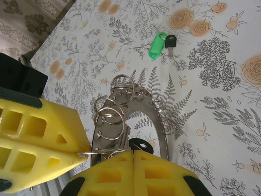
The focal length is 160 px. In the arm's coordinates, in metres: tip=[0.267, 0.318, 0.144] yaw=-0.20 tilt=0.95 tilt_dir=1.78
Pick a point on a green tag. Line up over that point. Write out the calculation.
Green tag: at (156, 44)
Spot straight below the gripper: (183, 161)
Error right in the picture ≈ -0.017 m
Error up in the picture ≈ 0.182 m
Picture right, in the arm's axes = (cos(yaw), sin(yaw)) = (cos(-0.20), sin(-0.20)) = (0.980, -0.199)
Picture up, in the arm's axes = (-sin(yaw), cos(yaw)) = (0.199, 0.980)
Move = error right × picture right + error up × picture up = -0.017 × (0.980, -0.199) + 0.182 × (0.199, 0.980) = (0.020, 0.182) m
Goal = tip + move = (0.267, 0.318) + (0.020, 0.182) = (0.287, 0.500) m
Distance to move = √(0.020² + 0.182²) = 0.183 m
Lined up already (within 0.02 m)? 0.183 ≥ 0.02, so no
